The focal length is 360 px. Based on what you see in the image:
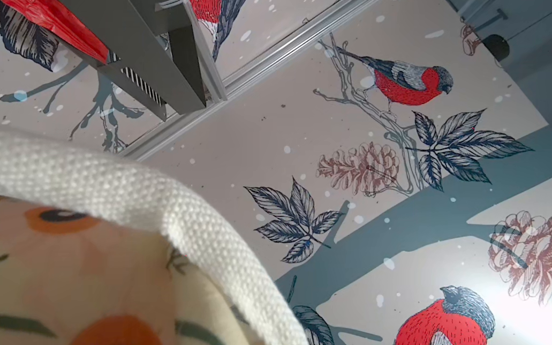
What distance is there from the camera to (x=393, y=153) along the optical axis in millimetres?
891

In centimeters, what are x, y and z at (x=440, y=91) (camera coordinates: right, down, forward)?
(34.3, -16.6, 90.0)

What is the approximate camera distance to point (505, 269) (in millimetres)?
867

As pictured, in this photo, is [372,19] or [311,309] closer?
[311,309]

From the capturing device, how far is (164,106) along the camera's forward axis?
46.1 centimetres

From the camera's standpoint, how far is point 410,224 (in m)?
0.878

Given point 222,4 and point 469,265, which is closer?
point 222,4

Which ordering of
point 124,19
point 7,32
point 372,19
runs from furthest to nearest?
point 372,19 > point 7,32 > point 124,19

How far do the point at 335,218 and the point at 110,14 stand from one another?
73.1cm

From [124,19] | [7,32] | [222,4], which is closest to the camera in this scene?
[124,19]

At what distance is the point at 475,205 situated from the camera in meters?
0.877

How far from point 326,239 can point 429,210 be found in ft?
0.724

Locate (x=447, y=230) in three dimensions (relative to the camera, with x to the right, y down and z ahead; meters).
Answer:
(0.346, 0.114, 0.875)

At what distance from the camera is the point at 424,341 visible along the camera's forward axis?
86.3 cm

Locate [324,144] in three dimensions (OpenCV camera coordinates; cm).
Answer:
(10.3, -6.2, 89.6)

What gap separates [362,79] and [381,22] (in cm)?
13.3

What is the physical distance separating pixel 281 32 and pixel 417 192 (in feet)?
1.465

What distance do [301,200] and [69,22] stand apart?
2.344 feet

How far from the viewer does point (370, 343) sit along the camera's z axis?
0.863 m

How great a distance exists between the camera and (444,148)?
0.888 metres

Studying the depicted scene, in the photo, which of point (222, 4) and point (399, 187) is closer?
point (222, 4)

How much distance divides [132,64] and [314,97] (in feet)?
2.159

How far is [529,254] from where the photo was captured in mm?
867
